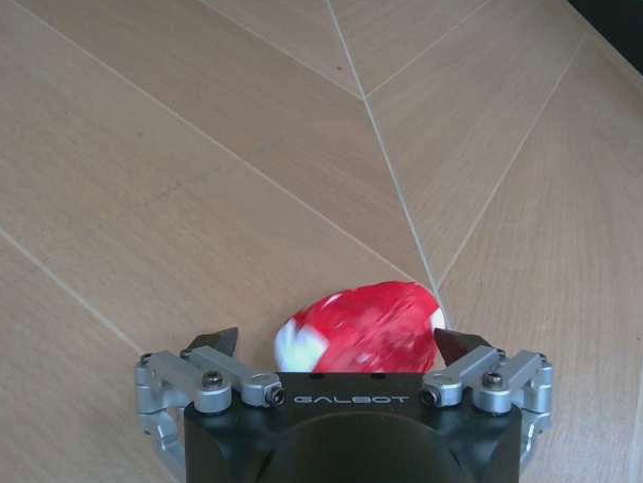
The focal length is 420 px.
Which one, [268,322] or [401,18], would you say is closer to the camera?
[268,322]

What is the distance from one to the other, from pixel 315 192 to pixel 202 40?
192 millimetres

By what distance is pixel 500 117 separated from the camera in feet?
1.372

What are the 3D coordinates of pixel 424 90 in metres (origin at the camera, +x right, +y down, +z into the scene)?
(0.102, -0.150, 0.412)

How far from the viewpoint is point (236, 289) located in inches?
9.57

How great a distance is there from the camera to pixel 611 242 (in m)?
0.348

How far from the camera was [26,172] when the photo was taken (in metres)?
0.251

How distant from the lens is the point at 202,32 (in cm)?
37.8

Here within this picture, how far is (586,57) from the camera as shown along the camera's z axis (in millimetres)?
556

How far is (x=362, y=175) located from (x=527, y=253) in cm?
13.8

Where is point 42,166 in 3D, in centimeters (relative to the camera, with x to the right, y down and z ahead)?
(-17.5, -4.7, 25.7)

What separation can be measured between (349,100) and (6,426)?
32.6 centimetres

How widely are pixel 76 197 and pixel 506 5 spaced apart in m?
0.621

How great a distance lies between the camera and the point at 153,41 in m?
0.354

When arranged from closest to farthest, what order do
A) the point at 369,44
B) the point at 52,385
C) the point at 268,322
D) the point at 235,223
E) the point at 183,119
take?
the point at 52,385
the point at 268,322
the point at 235,223
the point at 183,119
the point at 369,44

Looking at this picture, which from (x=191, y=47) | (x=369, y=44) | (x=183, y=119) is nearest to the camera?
(x=183, y=119)

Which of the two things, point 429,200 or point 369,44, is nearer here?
point 429,200

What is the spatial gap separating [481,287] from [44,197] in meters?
0.284

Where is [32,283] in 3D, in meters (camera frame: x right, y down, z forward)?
(-0.152, 0.022, 0.216)

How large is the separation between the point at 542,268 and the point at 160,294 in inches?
10.49

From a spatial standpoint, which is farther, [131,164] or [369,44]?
[369,44]

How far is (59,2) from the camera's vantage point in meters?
0.352

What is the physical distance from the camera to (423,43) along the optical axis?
0.470 meters
